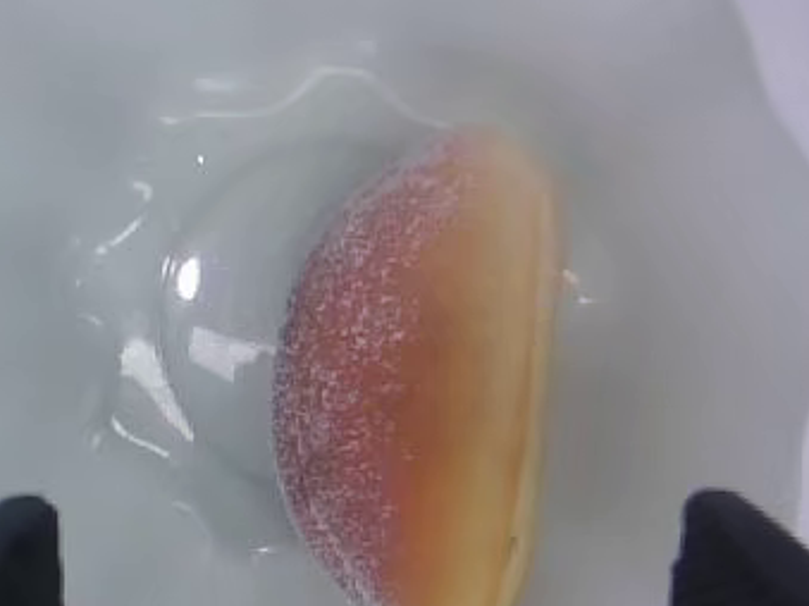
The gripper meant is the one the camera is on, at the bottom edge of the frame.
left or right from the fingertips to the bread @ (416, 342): right
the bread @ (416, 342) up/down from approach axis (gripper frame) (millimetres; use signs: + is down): 28
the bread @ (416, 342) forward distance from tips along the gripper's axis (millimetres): 118
